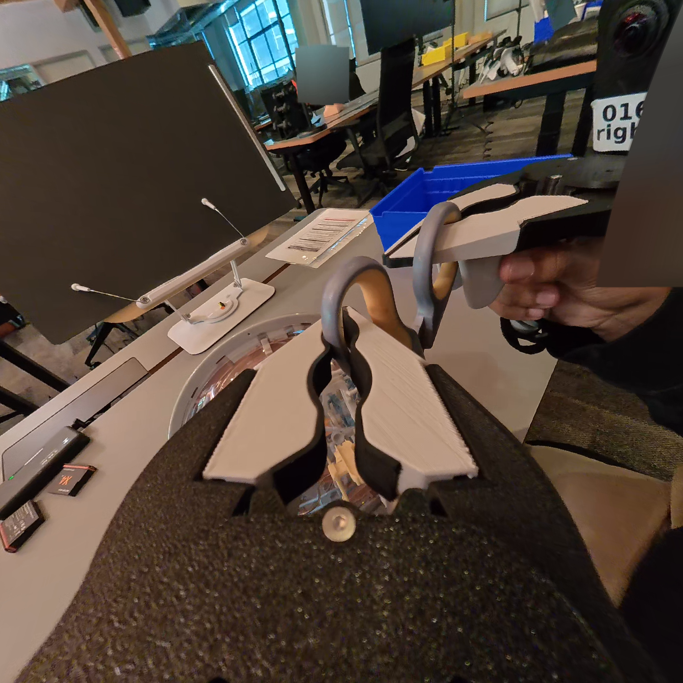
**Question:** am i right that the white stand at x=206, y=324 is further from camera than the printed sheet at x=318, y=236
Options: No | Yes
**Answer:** No

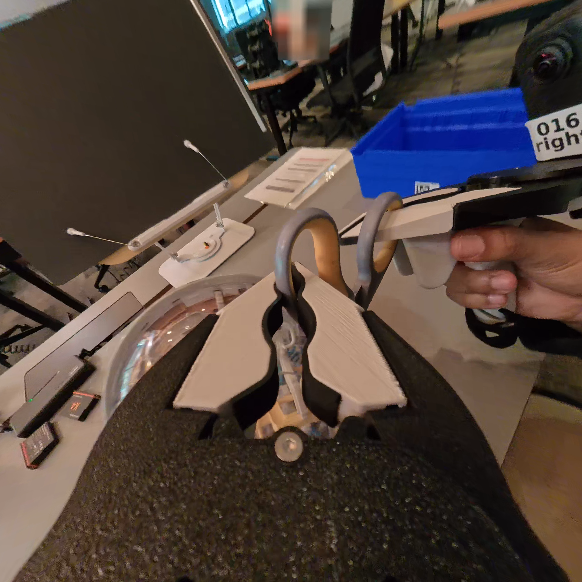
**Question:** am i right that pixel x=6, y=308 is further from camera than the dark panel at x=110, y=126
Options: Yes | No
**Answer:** Yes

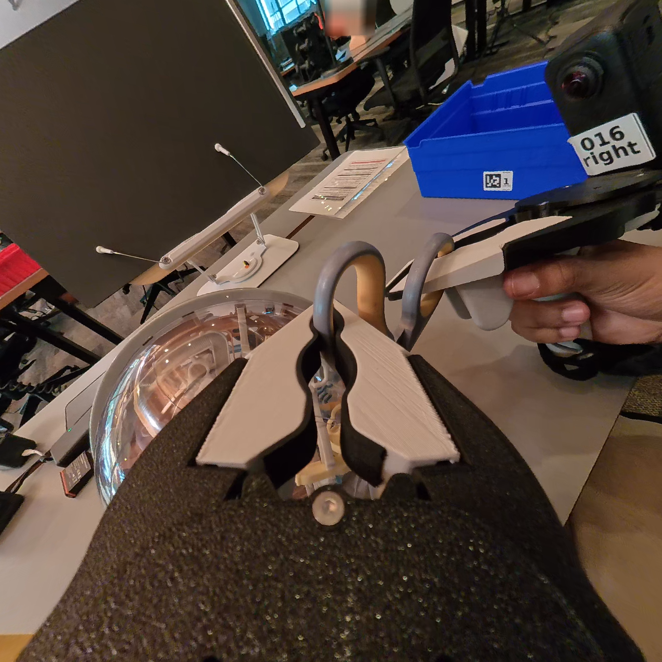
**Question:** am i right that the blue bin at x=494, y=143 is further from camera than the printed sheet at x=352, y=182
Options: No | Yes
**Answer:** No

